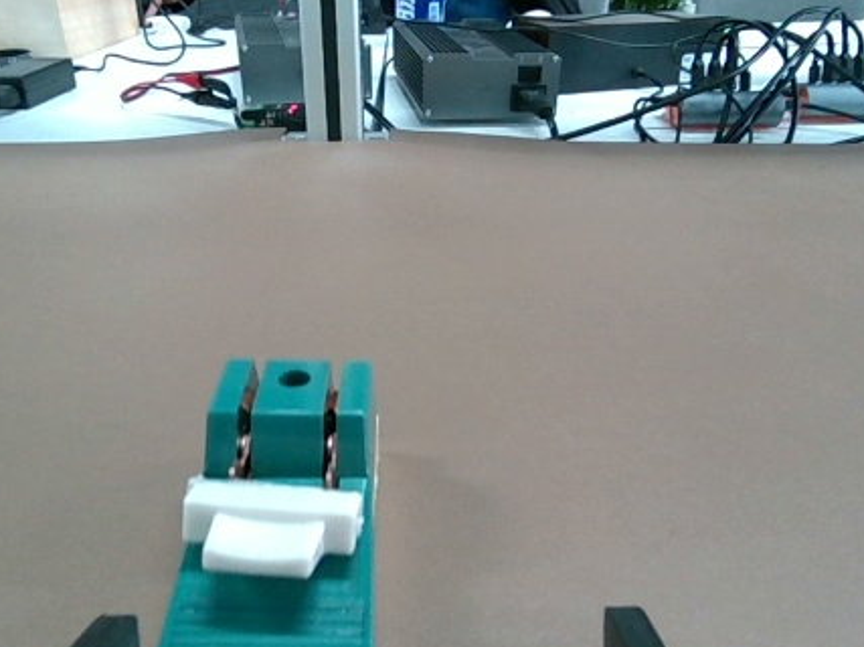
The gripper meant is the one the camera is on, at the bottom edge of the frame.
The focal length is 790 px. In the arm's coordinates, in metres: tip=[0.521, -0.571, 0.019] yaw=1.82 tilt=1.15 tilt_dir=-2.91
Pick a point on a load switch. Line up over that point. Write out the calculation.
Load switch: pixel (270, 625)
Going straight down, the gripper lands at: (378, 626)
Offset right in the picture ≈ -0.022 m
Offset up in the picture ≈ -0.004 m
Picture right, in the arm's axes = (cos(yaw), sin(yaw)) = (cos(1.82), sin(1.82)) = (-0.247, 0.969)
Picture up, in the arm's axes = (-sin(yaw), cos(yaw)) = (-0.969, -0.247)
Move = offset right * picture right + offset up * picture up = -0.022 * (-0.247, 0.969) + (-0.004) * (-0.969, -0.247) = (0.009, -0.020) m
Target = tip + move = (0.521, -0.571) + (0.009, -0.020) = (0.530, -0.591) m
Length of the move = sqrt(0.009^2 + (-0.020)^2) = 0.022 m
Lined up before moving (within 0.02 m)? 0.022 >= 0.02, so no
